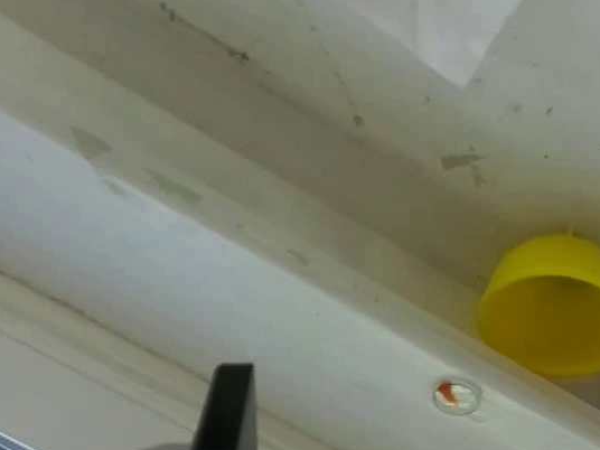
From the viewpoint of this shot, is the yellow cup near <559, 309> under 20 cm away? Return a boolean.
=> false
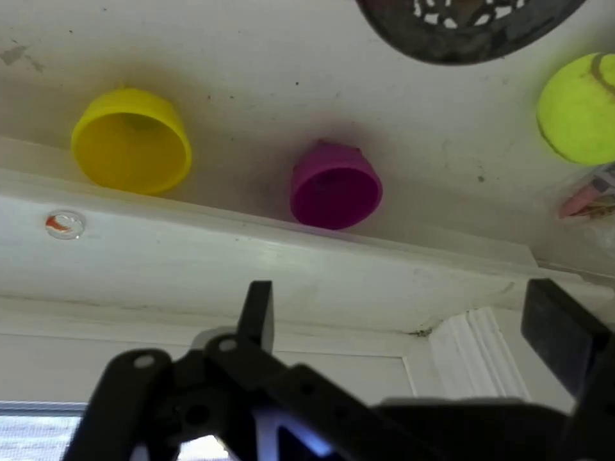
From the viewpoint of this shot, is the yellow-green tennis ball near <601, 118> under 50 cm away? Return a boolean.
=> true
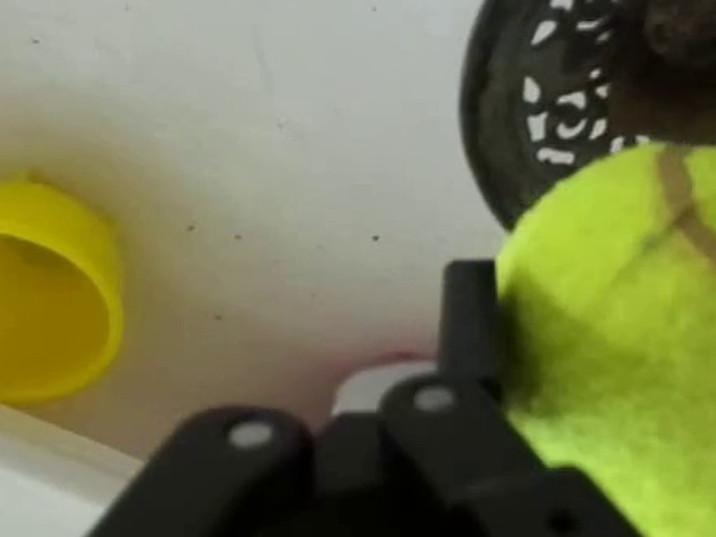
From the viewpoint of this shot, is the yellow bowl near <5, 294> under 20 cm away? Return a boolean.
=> false
